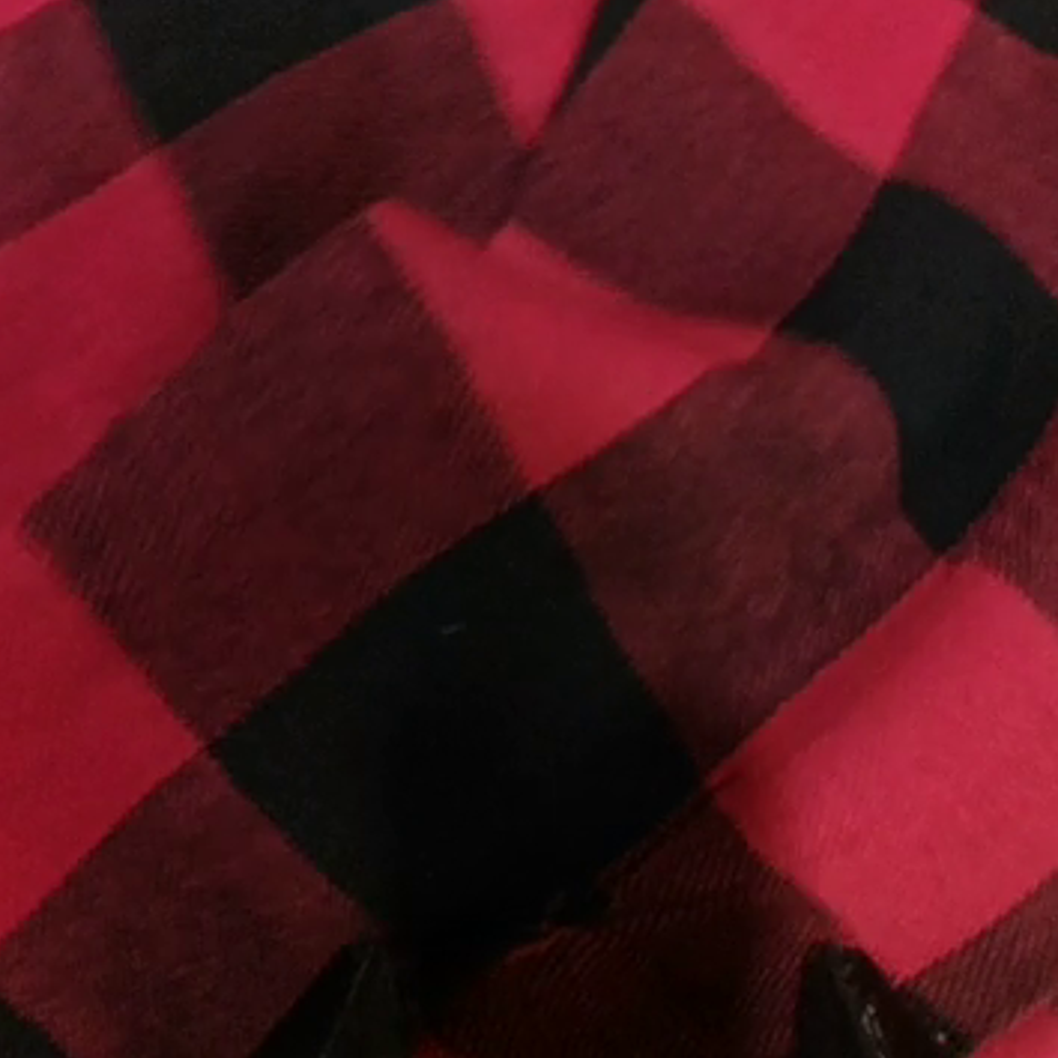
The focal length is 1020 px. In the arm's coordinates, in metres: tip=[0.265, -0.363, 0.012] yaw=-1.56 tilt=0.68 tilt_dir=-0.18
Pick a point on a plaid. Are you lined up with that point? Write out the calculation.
Plaid: pixel (599, 387)
Going straight down, the gripper lands at: (600, 1000)
Gap right in the picture ≈ -0.001 m
Gap up in the picture ≈ 0.061 m
Picture right, in the arm's axes = (cos(yaw), sin(yaw)) = (cos(-1.56), sin(-1.56)) = (0.011, -1.000)
Picture up, in the arm's axes = (-sin(yaw), cos(yaw)) = (1.000, 0.011)
Move = gap right × picture right + gap up × picture up = -0.001 × (0.011, -1.000) + 0.061 × (1.000, 0.011) = (0.061, 0.002) m
New position = tip + move = (0.265, -0.363) + (0.061, 0.002) = (0.326, -0.361) m
Distance to move = √(0.061² + 0.002²) = 0.061 m
Lined up (within 0.02 m)? 0.061 ≥ 0.02, so no
